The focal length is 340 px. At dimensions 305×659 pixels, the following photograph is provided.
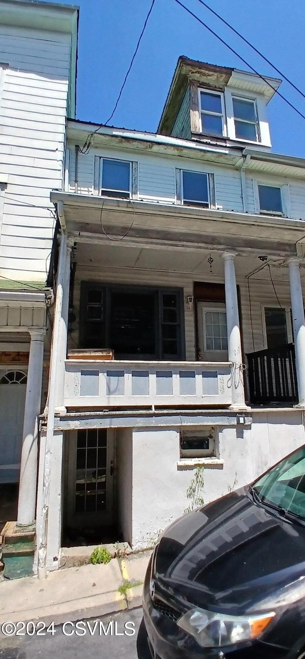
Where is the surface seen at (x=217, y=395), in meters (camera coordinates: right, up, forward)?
(1.15, -1.18, 6.06)

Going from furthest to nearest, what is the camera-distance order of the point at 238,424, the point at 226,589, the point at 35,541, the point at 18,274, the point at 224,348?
the point at 224,348
the point at 18,274
the point at 238,424
the point at 35,541
the point at 226,589

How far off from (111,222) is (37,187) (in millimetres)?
2558

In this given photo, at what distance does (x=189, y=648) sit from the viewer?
6.65 feet

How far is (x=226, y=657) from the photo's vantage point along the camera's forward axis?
1879mm

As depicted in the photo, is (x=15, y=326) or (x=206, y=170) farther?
(x=206, y=170)

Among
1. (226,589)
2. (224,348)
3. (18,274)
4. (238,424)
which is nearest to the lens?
(226,589)

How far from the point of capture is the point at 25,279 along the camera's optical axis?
689 centimetres

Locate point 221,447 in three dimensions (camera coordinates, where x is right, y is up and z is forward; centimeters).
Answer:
(118, -201, 576)

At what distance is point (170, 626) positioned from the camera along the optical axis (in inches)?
87.8

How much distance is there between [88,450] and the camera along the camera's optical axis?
716 centimetres

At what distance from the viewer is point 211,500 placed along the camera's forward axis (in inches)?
217

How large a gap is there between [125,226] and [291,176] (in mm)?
5888

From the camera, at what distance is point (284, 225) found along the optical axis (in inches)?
257

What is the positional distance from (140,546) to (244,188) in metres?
8.41

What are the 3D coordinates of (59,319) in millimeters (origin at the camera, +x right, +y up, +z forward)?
(-1498, 165, 5465)

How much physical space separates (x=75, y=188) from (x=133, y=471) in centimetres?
626

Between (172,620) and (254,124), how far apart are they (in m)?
11.5

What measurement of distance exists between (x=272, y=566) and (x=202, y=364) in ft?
13.3

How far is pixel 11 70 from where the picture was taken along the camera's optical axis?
8.00 metres

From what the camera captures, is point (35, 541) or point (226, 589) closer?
point (226, 589)

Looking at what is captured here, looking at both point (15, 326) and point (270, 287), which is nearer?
point (15, 326)

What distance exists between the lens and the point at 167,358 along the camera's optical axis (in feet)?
26.3
